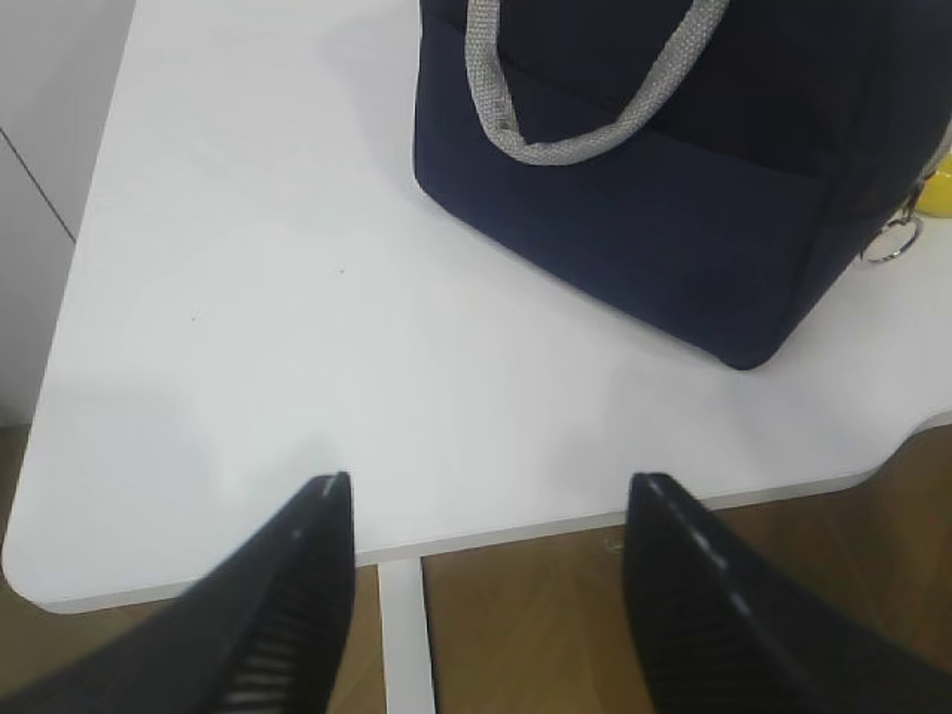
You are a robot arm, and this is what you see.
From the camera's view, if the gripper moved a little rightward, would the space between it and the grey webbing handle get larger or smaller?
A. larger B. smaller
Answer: B. smaller
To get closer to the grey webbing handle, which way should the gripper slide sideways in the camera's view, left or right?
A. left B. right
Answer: B. right
